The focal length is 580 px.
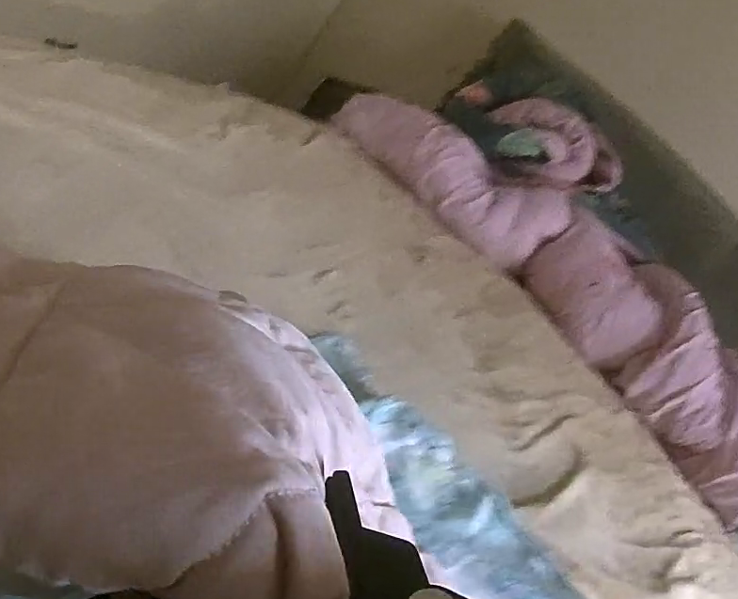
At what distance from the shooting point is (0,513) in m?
0.078

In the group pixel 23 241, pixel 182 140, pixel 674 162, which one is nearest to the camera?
pixel 23 241

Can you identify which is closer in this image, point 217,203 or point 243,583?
point 243,583

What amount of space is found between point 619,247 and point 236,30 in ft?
5.289

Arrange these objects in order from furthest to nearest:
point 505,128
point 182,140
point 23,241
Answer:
point 505,128
point 182,140
point 23,241

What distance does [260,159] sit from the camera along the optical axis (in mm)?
827

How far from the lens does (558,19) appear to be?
1970 mm

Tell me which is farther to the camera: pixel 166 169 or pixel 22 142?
pixel 166 169

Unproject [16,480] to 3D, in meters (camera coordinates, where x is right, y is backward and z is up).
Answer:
(-0.058, -0.080, -0.030)

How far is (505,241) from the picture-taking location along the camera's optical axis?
4.209 feet

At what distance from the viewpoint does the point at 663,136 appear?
6.124ft

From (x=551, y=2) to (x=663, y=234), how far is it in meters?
0.983

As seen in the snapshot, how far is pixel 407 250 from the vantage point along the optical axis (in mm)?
968

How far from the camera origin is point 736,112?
5.691 feet

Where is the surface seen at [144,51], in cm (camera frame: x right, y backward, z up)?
(-75.3, -180.2, 89.7)

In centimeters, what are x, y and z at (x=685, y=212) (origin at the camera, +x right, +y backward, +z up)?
(107.0, -172.7, 30.6)

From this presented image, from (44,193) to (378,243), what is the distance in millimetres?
544

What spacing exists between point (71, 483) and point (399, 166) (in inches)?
48.81

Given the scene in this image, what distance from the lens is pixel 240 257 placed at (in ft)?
1.841

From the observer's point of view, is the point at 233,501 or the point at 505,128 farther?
the point at 505,128

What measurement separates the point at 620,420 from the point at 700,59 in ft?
4.970

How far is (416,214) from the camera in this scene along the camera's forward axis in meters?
1.186

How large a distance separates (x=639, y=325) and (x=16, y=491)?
1.309 metres
